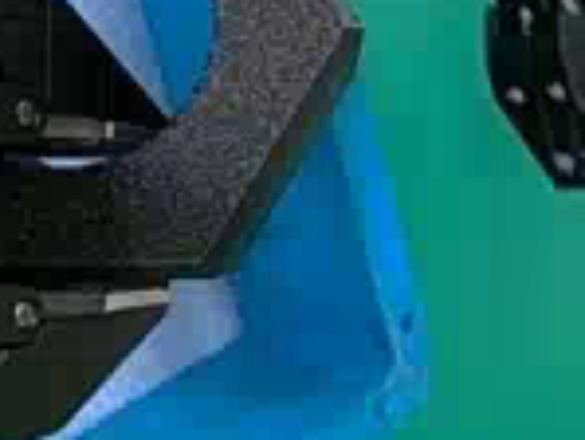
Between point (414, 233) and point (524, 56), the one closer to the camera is point (524, 56).
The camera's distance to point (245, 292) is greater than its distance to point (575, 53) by 20.4 cm.
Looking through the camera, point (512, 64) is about 19.9 cm away.
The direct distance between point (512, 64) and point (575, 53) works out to 1.7 cm.
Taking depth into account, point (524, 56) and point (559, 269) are 37.6 cm apart.
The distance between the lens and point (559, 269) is 54.4 cm.
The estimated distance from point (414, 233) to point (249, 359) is 12.9 cm.
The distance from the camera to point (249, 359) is 38.2 cm.
